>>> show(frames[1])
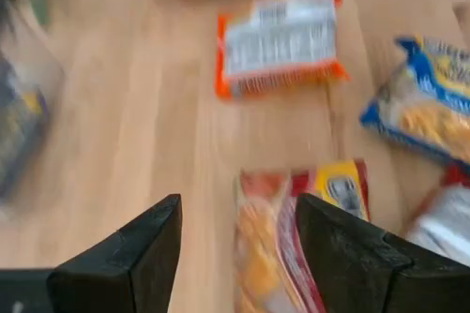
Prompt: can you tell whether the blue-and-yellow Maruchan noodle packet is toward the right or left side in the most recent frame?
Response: Right.

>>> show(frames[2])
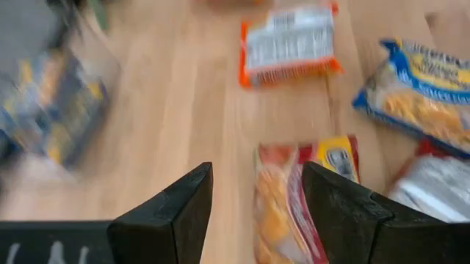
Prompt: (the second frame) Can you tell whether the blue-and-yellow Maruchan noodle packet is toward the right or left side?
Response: Right.

